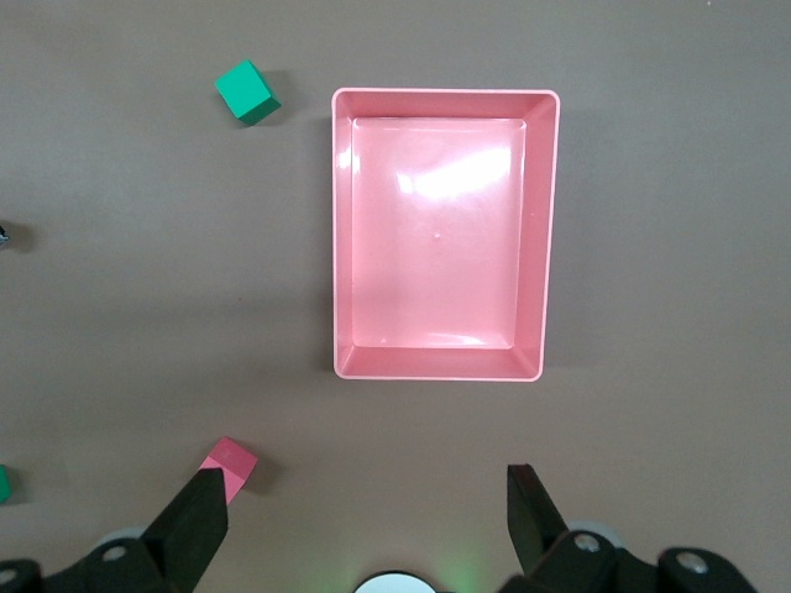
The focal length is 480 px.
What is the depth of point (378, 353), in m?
0.63
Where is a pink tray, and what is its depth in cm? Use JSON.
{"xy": [440, 371], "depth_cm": 57.2}
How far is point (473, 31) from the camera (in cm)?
57.5
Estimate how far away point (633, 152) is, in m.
0.60
